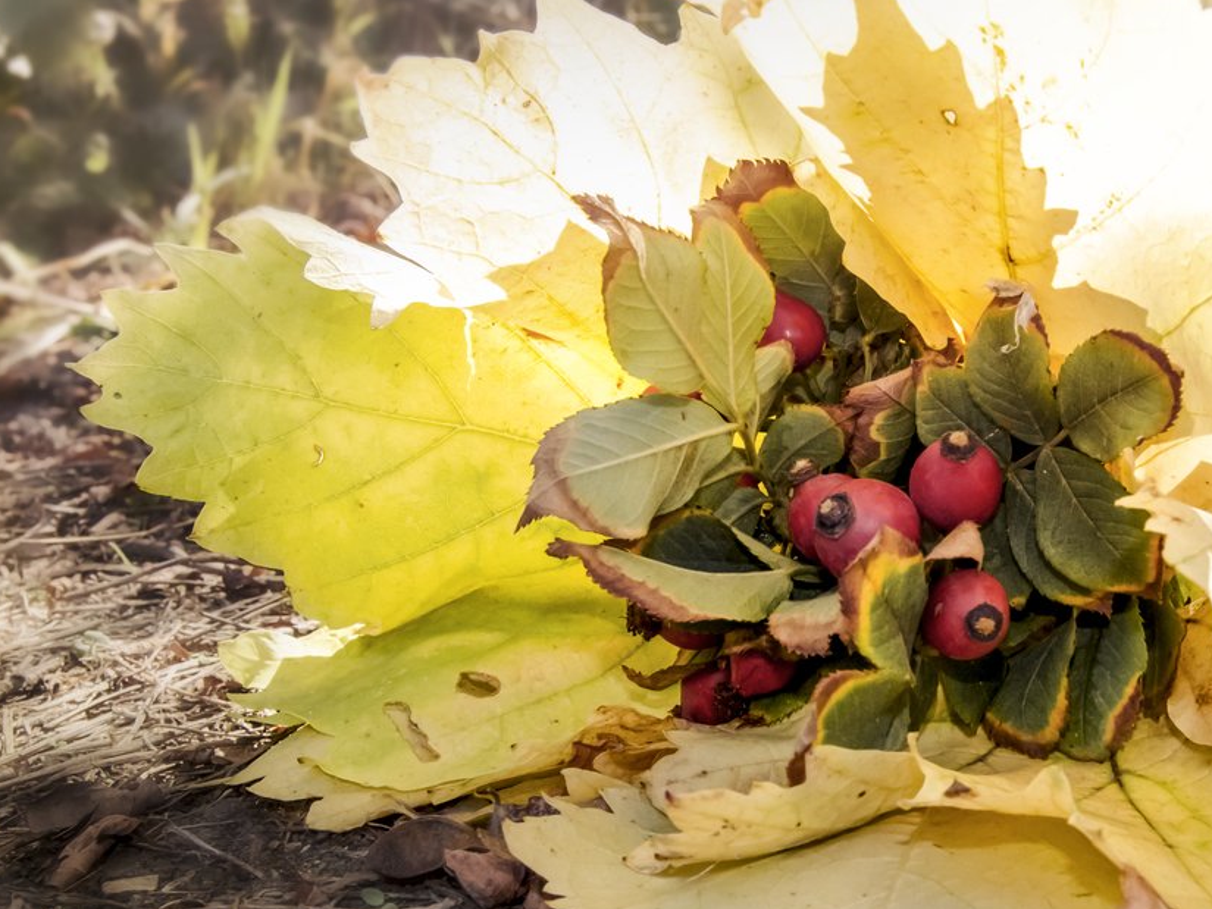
the green leaf at column 341, row 429 range from camera = 50 cm.
the cluster of red berries at column 842, row 544 grasp width = 8 cm.
physical length of the dark green leaf with brown edge at column 677, row 583 = 5 cm.
